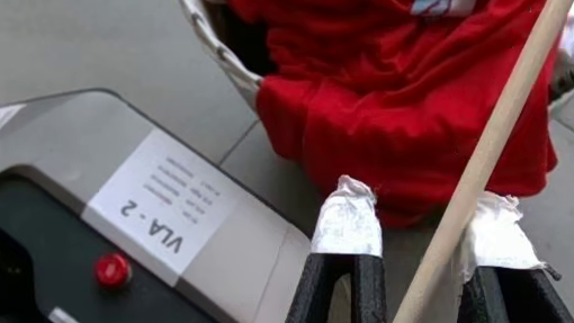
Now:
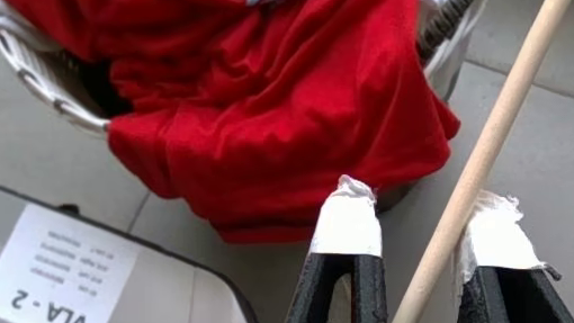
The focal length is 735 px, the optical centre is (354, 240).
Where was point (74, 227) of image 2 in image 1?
[191, 160]
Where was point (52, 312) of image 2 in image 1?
[154, 227]
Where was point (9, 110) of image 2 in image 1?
[123, 42]
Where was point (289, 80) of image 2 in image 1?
[427, 86]
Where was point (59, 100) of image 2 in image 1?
[221, 47]
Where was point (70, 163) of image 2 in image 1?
[170, 102]
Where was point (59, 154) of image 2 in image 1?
[160, 92]
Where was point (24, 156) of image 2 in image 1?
[126, 86]
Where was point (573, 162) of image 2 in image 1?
out of view
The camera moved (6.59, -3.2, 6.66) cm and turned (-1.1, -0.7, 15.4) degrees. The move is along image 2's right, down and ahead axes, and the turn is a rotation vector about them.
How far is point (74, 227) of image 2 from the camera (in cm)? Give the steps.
In image 1: (191, 160)
Lens distortion: small
Corrected for the turn = (191, 160) rotated by (1.1, 0.7, -15.4) degrees = (183, 191)
Shift in x = 183 - 74 = 109 px
Pixels from centre = 183 - 354 = -171 px
Depth = (focal length × move right - pixels from centre × move ahead) / shift = (735 × 6.59 - (-171) × 6.66) / 109 = (4843.65 - (-1138.86)) / 109 = 5982.51 / 109 = 54.9 cm
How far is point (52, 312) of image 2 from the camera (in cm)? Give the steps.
In image 1: (154, 227)
Lens distortion: small
Corrected for the turn = (154, 227) rotated by (1.1, 0.7, -15.4) degrees = (165, 265)
Shift in x = 165 - 52 = 113 px
Pixels from centre = 165 - 354 = -189 px
Depth = (focal length × move right - pixels from centre × move ahead) / shift = (735 × 6.59 - (-189) × 6.66) / 113 = (4843.65 - (-1258.74)) / 113 = 6102.39 / 113 = 54.0 cm
